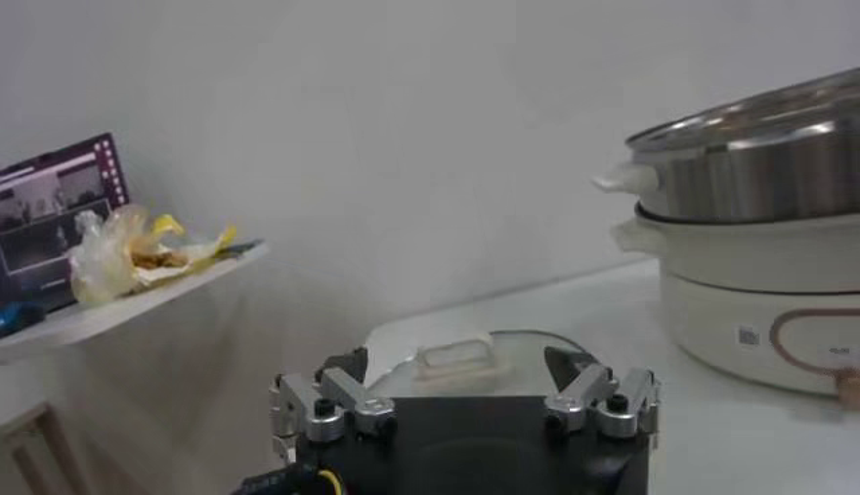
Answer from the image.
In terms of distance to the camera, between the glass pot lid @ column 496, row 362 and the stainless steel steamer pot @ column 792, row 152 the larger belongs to the glass pot lid.
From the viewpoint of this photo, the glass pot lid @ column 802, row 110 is 29cm away.
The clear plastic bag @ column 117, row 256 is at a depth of 48cm.
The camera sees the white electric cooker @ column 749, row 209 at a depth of 32cm.
